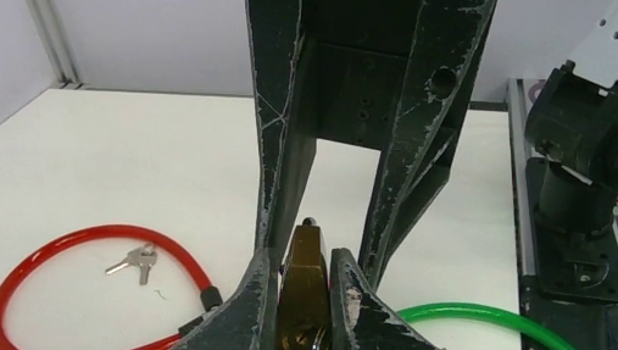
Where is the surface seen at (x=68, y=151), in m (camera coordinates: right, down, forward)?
(-0.313, -0.030, 0.690)

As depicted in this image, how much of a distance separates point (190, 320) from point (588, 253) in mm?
347

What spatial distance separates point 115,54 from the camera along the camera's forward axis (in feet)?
2.906

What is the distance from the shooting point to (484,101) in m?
0.748

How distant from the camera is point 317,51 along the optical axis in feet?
0.625

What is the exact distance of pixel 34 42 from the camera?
0.861 meters

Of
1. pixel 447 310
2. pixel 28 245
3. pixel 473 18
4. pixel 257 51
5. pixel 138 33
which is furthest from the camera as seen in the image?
pixel 138 33

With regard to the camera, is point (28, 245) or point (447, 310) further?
point (28, 245)

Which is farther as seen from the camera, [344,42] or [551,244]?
[551,244]

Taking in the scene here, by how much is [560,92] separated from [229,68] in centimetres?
54.9

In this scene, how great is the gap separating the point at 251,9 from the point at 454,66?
65mm

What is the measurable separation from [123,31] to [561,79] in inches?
26.78

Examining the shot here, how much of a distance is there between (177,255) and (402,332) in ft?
1.446

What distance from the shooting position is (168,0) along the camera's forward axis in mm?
803

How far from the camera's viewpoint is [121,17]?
84.1cm

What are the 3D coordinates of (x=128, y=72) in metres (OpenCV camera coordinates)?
(-0.305, -0.172, 0.899)

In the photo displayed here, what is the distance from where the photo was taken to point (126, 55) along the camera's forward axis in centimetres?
88.0

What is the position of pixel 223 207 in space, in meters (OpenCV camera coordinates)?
(-0.091, 0.036, 0.565)

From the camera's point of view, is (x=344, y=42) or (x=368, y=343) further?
(x=344, y=42)

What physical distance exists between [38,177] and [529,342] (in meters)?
0.572

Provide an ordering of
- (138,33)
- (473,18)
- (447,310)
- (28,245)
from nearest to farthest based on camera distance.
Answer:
(473,18) → (447,310) → (28,245) → (138,33)

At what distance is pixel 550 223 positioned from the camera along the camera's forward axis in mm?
474

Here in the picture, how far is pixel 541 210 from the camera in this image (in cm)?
48.5
